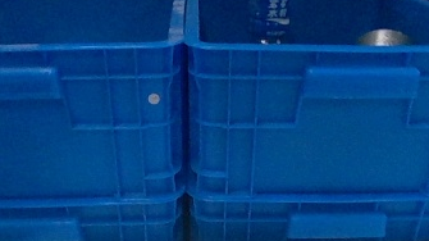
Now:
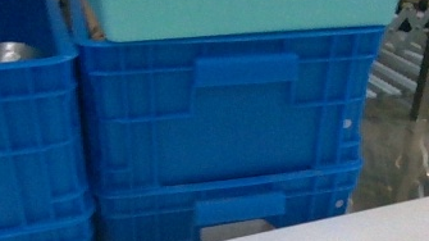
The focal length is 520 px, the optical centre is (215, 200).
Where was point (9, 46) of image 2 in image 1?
[383, 33]
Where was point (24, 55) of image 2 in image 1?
[404, 42]
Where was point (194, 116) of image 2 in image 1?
out of view
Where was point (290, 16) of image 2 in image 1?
out of view
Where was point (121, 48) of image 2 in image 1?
out of view
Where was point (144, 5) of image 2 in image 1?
out of view
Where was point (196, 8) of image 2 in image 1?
out of view
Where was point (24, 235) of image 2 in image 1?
[424, 201]
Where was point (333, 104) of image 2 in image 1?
out of view
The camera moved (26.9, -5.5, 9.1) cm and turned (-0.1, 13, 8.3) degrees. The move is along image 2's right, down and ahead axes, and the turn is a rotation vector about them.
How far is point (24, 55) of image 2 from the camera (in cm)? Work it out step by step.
In image 1: (404, 42)
Lens distortion: small
With the camera's turn undone = (404, 42) rotated by (0.1, -13, -8.3) degrees = (256, 33)
Disparity in x = 256 − 24 = 232 px
Pixels from centre = 256 − 215 = 41 px
Depth = (focal length × move right − pixels from centre × move ahead) ÷ disparity = (520 × 26.9 − 41 × 9.1) ÷ 232 = (13988 − 373.1) ÷ 232 = 13614.9 ÷ 232 = 58.7 cm
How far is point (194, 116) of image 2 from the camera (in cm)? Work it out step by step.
In image 1: out of view, so can't triangulate
Depth ≈ 52.3 cm
